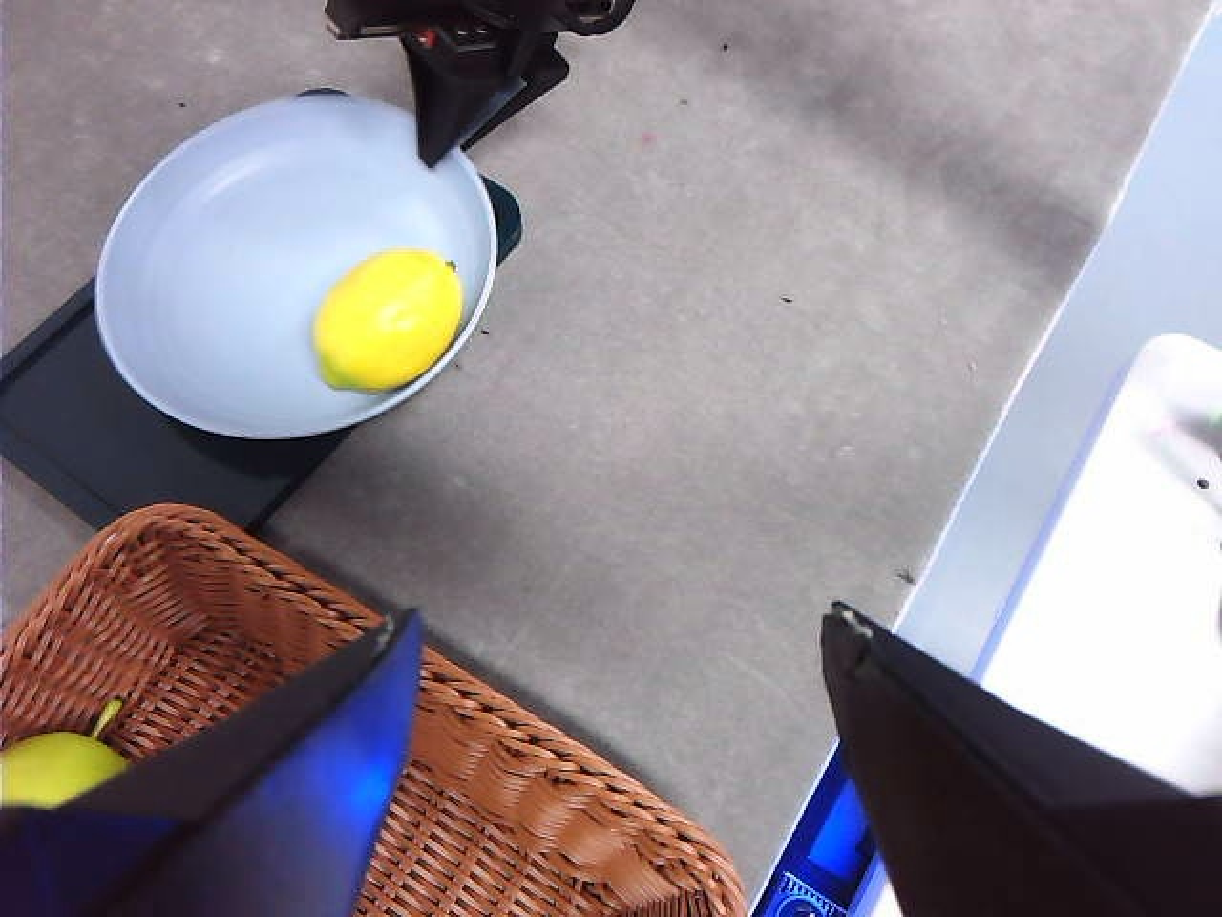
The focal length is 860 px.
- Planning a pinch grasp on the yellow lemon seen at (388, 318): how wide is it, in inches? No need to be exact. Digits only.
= 3
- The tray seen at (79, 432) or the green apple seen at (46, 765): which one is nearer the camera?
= green apple
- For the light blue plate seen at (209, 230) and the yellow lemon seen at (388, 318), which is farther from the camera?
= light blue plate
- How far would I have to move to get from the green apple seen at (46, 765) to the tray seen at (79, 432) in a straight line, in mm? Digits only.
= 187
